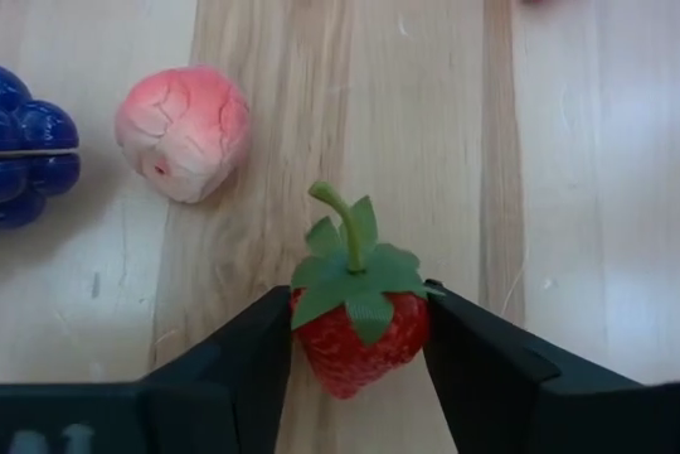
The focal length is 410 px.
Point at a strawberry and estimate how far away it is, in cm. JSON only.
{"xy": [359, 314], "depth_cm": 8.4}
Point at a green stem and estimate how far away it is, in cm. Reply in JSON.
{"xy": [324, 193], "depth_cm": 8.9}
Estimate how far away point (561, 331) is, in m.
0.123
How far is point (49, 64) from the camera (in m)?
0.108
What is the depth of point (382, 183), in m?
0.120
